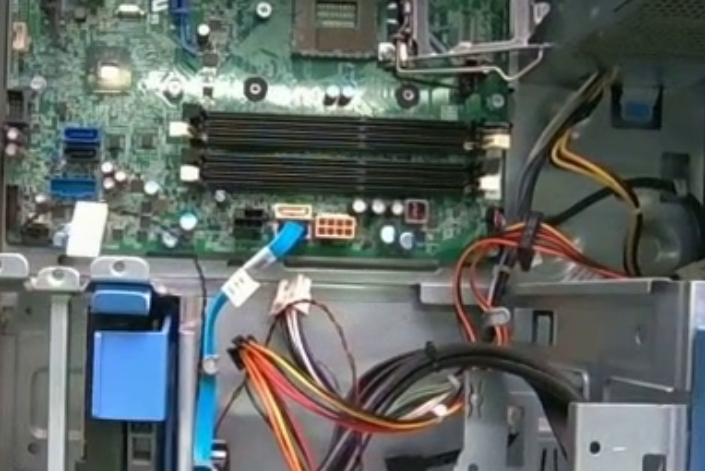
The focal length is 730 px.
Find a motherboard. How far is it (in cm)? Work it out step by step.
Position in the image: (227, 15)
Endpoints: (12, 42), (487, 61)
Span in the image = sqrt((487 - 12)**2 + (61 - 42)**2) = 475 px
Actual span ~ 23.0 cm
Distance from the camera = focal length * actual span / span in the image = 730 * 23.0 / 475 = 35.3 cm
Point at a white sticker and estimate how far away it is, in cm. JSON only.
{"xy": [87, 228], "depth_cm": 29.8}
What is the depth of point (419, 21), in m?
0.354
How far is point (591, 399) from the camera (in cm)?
27.4
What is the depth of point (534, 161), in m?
0.354
